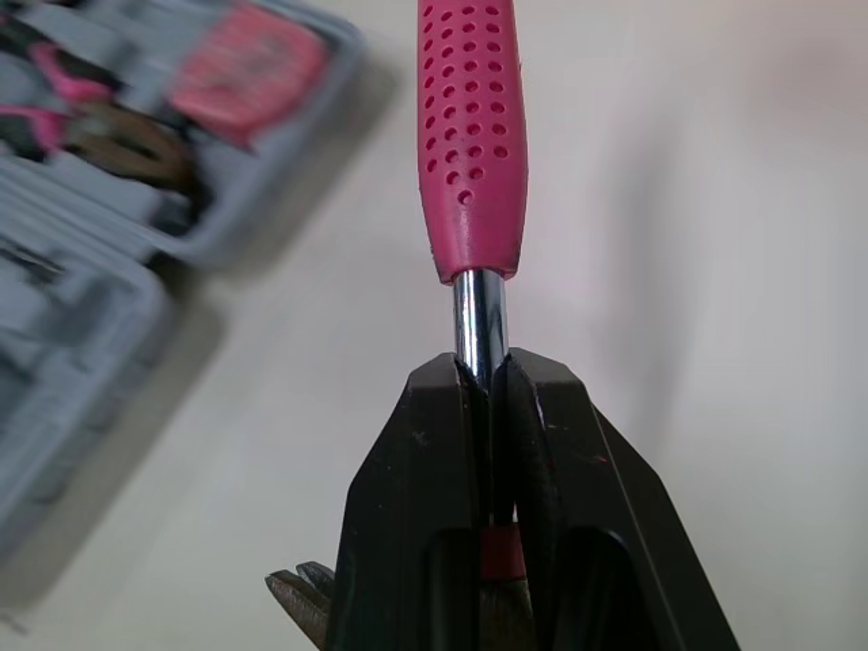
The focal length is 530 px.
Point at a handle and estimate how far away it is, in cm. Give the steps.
Position in the image: (471, 107)
Endpoints: (418, 141), (525, 141)
Size in the image = 525 − 418 = 107 px
Actual size ≈ 2.2 cm
Depth = focal length × actual size ÷ size in the image = 530 × 2.2 ÷ 107 = 10.9 cm
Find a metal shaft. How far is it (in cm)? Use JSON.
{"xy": [480, 297], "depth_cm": 9.9}
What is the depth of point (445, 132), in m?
0.107
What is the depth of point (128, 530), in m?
0.164
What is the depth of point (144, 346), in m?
0.177
